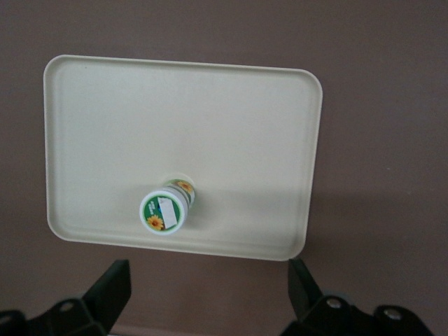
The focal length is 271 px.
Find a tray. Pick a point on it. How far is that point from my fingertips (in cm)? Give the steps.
Where the fingertips would meet: at (210, 261), depth ≈ 15.5 cm
Tray: at (175, 119), depth ≈ 37.9 cm
Ahead = object depth - fingertip depth = 37.9 - 15.5 = 22.4 cm
Right of the fingertips ≈ -6.3 cm
Down from the fingertips ≈ -12.2 cm
Straight-line distance = √(ahead² + right² + down²) = √(22.4² + (-6.3)² + (-12.2)²) = 26.3 cm
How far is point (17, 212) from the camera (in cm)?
41.1
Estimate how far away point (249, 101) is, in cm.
37.0
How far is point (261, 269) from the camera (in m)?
0.407
